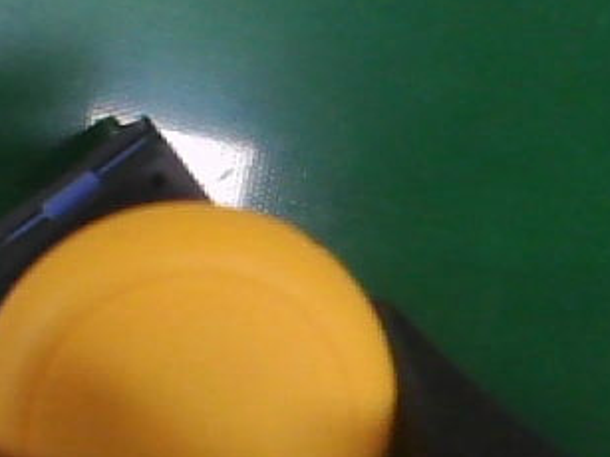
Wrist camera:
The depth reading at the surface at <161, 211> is 10.1 cm.
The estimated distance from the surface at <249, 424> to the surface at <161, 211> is 2.3 cm.
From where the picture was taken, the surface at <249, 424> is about 9.4 cm away.
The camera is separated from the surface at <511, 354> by 18.8 cm.
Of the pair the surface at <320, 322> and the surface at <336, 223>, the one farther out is the surface at <336, 223>.
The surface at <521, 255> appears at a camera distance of 18.7 cm.
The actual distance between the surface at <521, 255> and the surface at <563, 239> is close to 0.9 cm.
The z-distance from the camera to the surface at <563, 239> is 18.9 cm.
